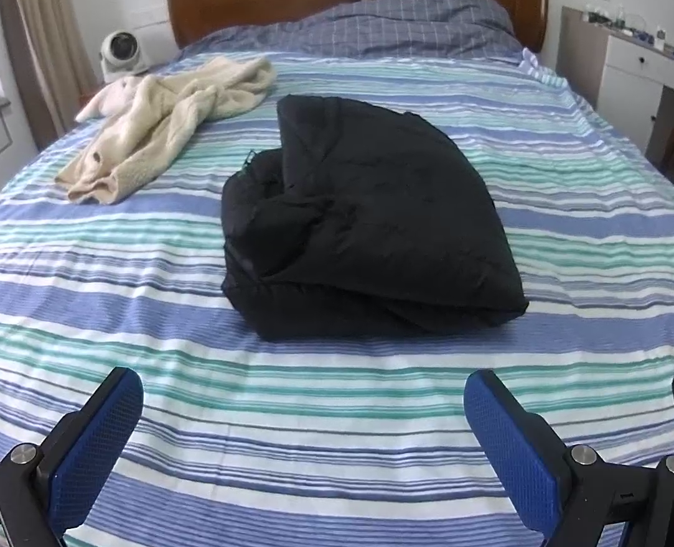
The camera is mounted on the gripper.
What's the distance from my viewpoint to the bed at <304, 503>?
~211 mm

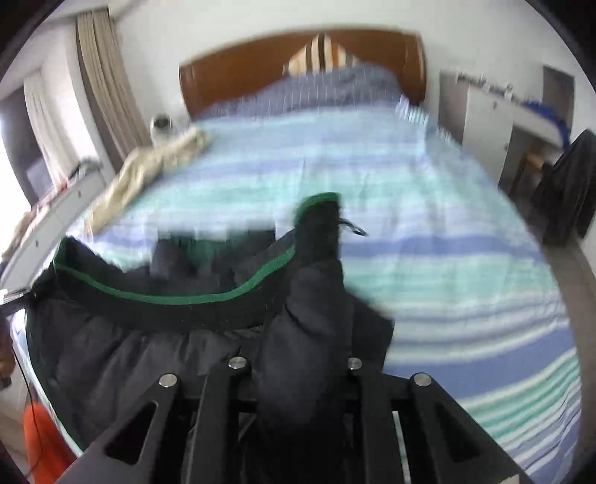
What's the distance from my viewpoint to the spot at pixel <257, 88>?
~1160 mm

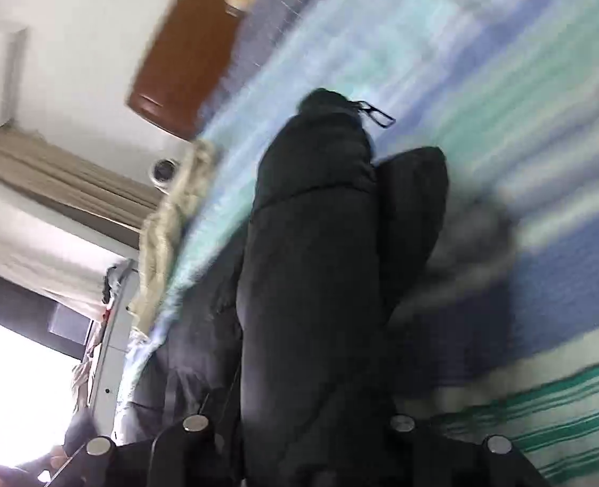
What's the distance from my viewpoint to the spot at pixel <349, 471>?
~63 mm

